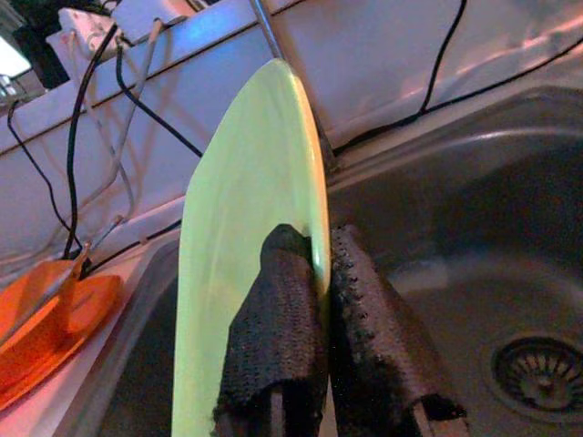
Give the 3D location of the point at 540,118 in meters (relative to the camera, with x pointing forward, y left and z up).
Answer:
(0.378, -0.264, 0.100)

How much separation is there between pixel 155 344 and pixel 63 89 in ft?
1.080

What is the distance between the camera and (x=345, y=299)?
0.068 meters

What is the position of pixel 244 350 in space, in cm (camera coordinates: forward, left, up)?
(6.0, 0.8, -2.3)

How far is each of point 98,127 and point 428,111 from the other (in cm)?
44.3

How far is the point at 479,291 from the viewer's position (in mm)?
444

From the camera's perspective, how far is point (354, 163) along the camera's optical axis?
1.543ft

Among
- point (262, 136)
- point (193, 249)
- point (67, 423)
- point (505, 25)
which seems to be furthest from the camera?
point (505, 25)

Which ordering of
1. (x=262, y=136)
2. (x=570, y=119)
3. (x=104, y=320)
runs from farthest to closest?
(x=104, y=320) → (x=570, y=119) → (x=262, y=136)

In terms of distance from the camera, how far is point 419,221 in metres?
0.458

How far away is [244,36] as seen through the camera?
44.7 centimetres

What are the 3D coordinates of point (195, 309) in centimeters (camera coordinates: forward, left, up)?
(21.6, 5.6, -5.7)

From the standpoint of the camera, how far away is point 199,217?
232mm

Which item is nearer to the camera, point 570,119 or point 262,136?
point 262,136

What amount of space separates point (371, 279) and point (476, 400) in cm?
37.8

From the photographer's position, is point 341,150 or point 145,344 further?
point 341,150

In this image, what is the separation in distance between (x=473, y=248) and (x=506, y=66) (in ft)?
0.804

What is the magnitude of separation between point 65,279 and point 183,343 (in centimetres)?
23.3

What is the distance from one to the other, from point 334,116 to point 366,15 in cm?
13.0

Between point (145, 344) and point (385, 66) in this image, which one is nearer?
point (145, 344)

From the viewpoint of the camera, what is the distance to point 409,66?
0.479 meters

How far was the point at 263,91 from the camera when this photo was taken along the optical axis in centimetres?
14.4

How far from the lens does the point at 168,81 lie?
0.465 m
